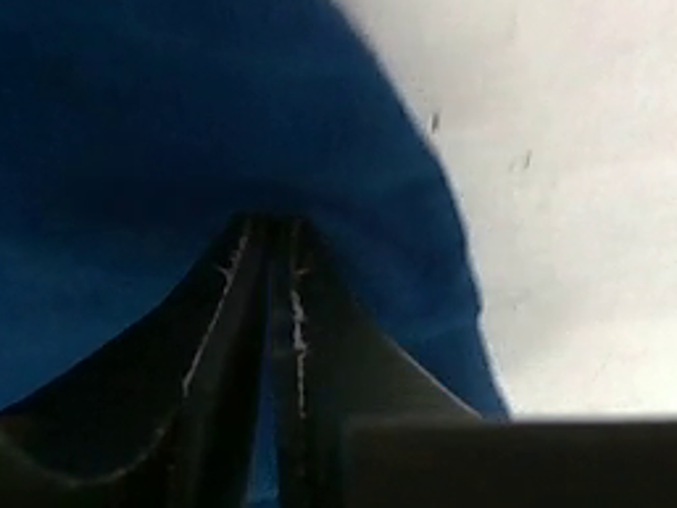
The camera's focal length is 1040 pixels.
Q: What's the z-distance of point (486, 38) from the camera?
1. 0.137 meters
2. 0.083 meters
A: 1. 0.137 meters
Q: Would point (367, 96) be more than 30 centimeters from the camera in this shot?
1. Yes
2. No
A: 2. No
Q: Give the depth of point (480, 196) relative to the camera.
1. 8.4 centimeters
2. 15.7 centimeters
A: 2. 15.7 centimeters
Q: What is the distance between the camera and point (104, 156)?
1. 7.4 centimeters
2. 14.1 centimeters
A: 2. 14.1 centimeters
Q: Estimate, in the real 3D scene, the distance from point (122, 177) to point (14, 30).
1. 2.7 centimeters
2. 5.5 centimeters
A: 1. 2.7 centimeters
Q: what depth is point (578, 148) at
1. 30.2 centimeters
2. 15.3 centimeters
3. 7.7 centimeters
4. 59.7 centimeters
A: 2. 15.3 centimeters
